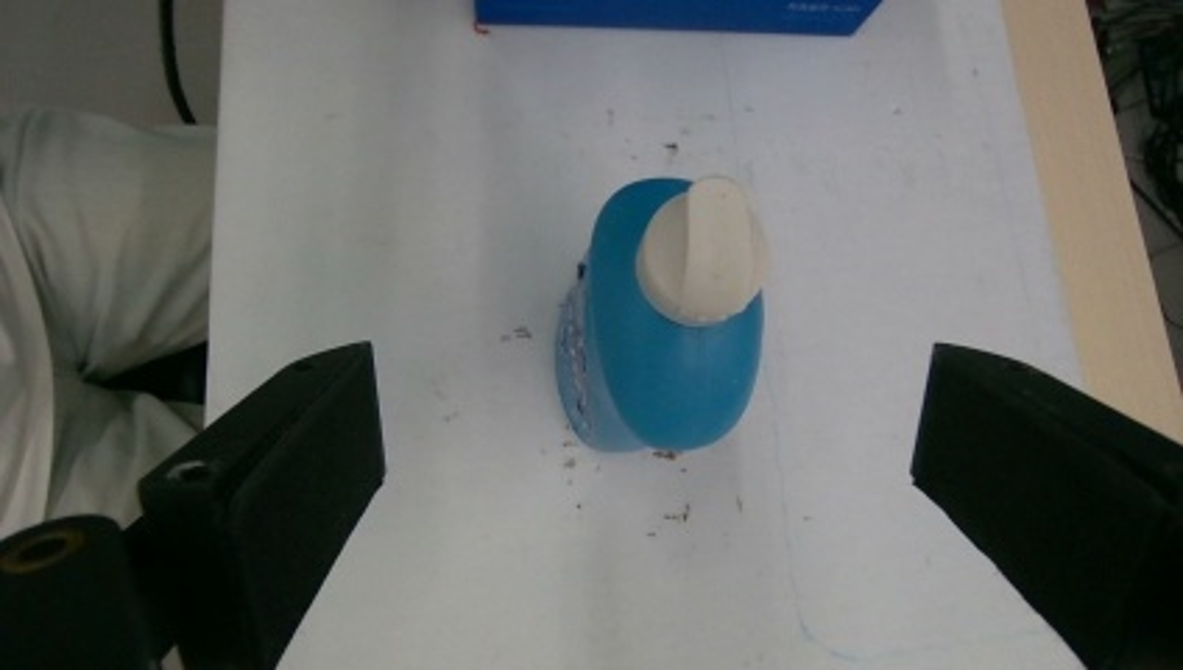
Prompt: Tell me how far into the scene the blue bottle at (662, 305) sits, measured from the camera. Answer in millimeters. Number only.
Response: 156

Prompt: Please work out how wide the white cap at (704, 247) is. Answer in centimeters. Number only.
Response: 3.2

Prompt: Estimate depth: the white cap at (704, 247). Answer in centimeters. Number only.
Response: 14.4

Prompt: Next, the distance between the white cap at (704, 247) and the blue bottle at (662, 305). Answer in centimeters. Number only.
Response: 2.0

